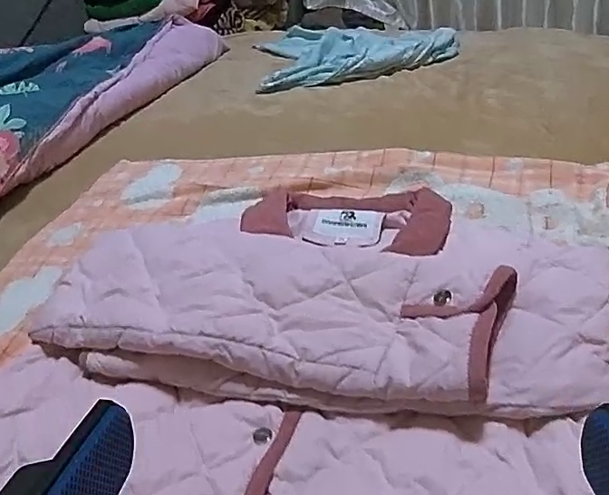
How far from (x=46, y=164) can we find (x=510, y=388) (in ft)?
2.991

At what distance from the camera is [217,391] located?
1.383 ft

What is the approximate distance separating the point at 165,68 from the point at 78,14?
3.365ft

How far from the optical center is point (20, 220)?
2.769 ft

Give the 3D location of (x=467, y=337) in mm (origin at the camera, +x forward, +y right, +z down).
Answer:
(372, 112, 63)

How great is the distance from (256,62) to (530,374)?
53.01 inches

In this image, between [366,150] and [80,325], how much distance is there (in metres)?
0.550

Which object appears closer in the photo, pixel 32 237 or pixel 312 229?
pixel 312 229

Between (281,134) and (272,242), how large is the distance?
1.626 ft

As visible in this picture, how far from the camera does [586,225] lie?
0.587m

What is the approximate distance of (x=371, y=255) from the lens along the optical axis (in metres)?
0.485

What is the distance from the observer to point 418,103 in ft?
3.413

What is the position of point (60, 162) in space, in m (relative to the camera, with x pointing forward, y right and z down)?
(1.009, -0.481, -0.165)

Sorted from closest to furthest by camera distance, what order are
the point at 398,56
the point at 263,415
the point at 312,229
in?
the point at 263,415, the point at 312,229, the point at 398,56

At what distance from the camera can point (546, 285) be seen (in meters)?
0.438

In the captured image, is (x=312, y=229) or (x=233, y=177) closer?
(x=312, y=229)

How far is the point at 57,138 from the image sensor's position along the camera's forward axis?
3.205 feet

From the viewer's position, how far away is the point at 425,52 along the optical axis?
1293mm

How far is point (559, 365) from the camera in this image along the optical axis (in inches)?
14.47

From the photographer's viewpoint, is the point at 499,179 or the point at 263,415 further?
the point at 499,179

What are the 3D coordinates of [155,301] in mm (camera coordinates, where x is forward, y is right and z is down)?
(472, -130, 46)

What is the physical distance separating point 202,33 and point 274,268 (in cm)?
131.9

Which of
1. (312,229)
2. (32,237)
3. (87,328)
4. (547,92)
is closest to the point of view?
(87,328)
